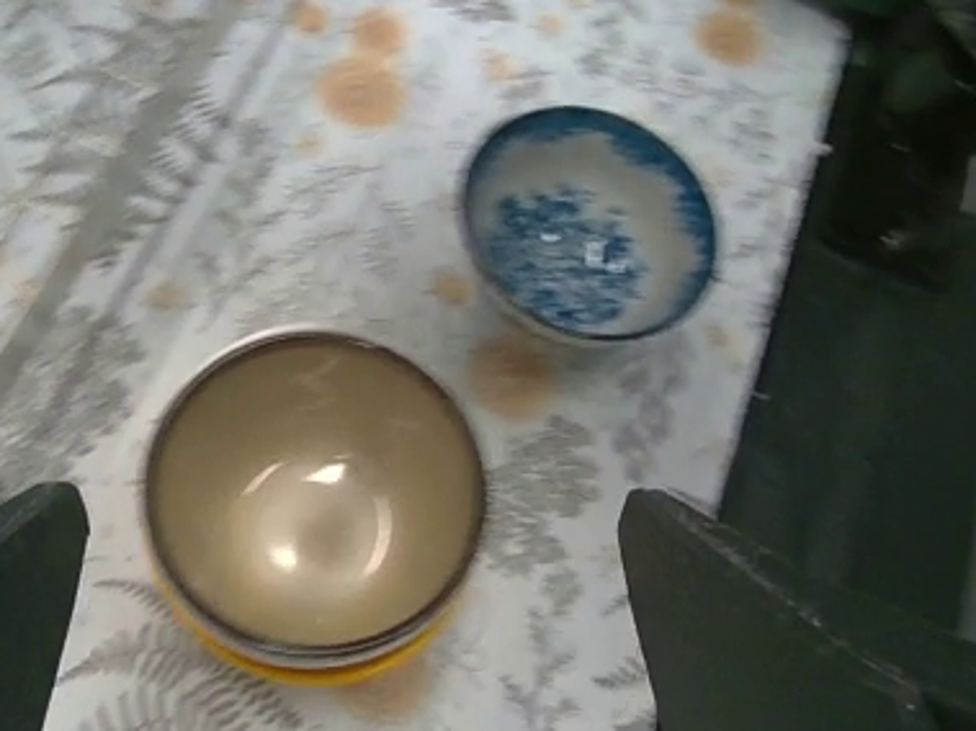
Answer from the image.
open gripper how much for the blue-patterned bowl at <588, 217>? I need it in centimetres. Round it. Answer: roughly 11 centimetres
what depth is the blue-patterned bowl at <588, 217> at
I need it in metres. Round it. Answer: roughly 0.49 metres
